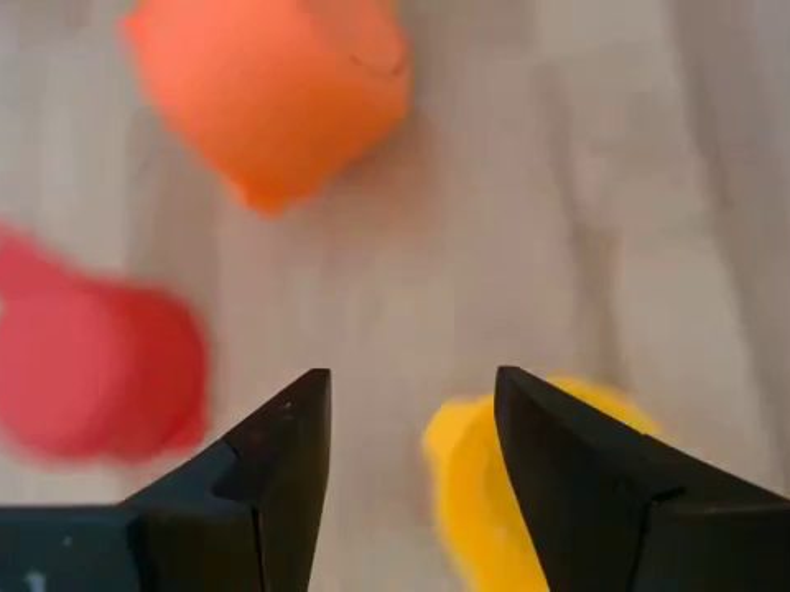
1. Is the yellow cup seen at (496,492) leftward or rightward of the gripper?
From what I can see, right.
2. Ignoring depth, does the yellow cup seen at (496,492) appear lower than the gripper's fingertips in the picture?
Yes.
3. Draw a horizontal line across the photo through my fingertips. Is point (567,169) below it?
No.
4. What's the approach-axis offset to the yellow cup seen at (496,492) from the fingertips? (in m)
0.036 meters ahead.
